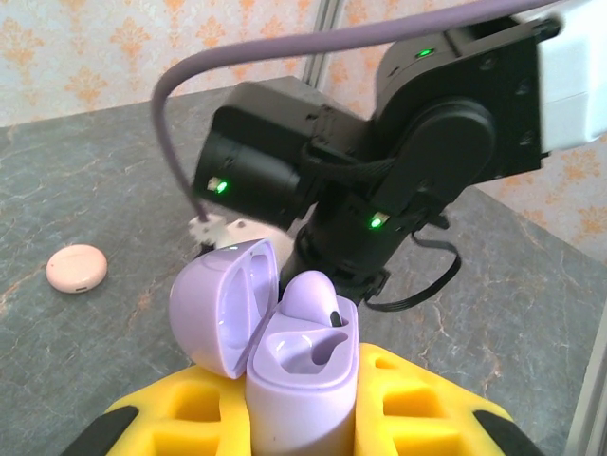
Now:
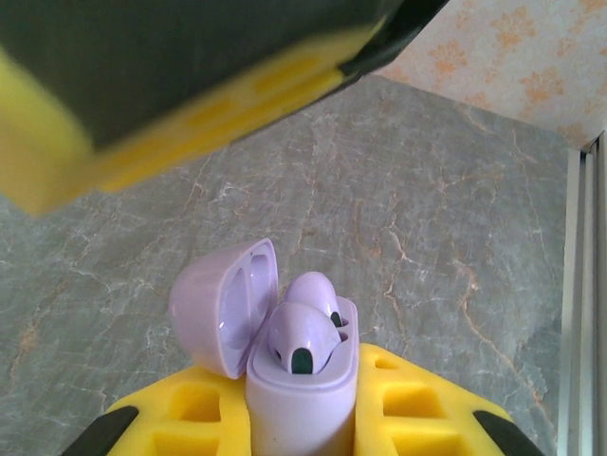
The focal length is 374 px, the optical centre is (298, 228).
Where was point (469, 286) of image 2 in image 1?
[493, 372]
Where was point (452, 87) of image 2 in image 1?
[514, 199]
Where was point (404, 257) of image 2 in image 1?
[442, 330]
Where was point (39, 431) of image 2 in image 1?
[141, 370]
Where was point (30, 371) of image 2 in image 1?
[141, 325]
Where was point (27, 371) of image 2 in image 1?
[139, 325]
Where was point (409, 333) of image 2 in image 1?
hidden
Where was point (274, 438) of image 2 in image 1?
moved
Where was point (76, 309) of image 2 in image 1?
hidden
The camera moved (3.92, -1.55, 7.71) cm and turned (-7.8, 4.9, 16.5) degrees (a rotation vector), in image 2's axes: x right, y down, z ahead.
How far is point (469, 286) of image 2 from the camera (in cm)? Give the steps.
In image 1: (493, 372)
Lens distortion: small
With the camera's turn undone = (493, 372) rotated by (7.8, -4.9, -16.5) degrees = (472, 261)
Disparity in y = 261 − 286 = -25 px
Pixels from centre = 261 − 228 = 33 px
Depth = (focal length × move down − pixels from centre × move ahead) ÷ disparity = (374 × (-1.55) − 33 × 7.71) ÷ (-25) = (-579.7 − 254.43) ÷ (-25) = -834.13 ÷ (-25) = 33.4 cm
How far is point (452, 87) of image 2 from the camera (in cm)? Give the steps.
In image 1: (514, 199)
Lens distortion: small
With the camera's turn undone = (514, 199) rotated by (7.8, -4.9, -16.5) degrees = (456, 94)
Disparity in y = 94 − 87 = 7 px, too small to triangulate
Depth by eye ≈ 60.4 cm
